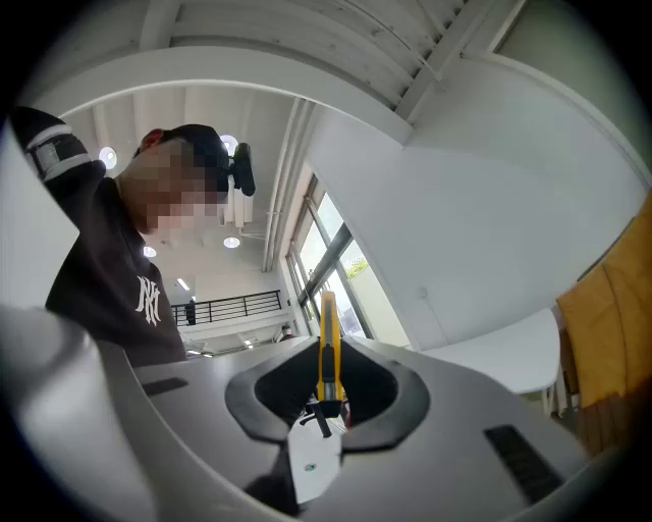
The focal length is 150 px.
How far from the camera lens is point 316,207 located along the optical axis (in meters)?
3.378

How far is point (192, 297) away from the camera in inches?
161.04

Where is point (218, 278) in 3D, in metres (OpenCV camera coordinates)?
(-3.865, 0.734, 4.714)

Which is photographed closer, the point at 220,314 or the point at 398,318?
the point at 398,318

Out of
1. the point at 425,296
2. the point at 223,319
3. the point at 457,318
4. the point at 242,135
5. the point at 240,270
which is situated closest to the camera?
the point at 457,318

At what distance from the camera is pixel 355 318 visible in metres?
2.423

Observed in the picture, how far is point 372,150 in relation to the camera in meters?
1.484

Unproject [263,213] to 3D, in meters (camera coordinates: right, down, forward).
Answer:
(-2.043, -1.393, 4.515)

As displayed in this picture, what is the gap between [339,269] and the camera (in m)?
2.644

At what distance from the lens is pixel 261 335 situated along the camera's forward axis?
5.196 m

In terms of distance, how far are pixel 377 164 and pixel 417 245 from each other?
953 millimetres

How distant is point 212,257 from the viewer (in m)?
4.672

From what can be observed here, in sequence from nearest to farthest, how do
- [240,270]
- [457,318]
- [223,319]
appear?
[457,318] → [223,319] → [240,270]

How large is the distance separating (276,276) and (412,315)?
5240mm

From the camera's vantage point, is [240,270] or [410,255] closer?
[410,255]

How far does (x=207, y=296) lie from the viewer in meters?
4.235

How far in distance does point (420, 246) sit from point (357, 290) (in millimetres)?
1397

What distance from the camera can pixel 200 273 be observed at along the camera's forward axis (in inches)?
177.45

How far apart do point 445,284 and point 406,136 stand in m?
1.343

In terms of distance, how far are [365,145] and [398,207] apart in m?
0.920

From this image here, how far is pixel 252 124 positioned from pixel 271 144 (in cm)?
66.1

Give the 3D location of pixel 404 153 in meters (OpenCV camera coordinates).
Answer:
(0.706, -0.966, 1.174)

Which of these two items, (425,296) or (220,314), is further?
(220,314)
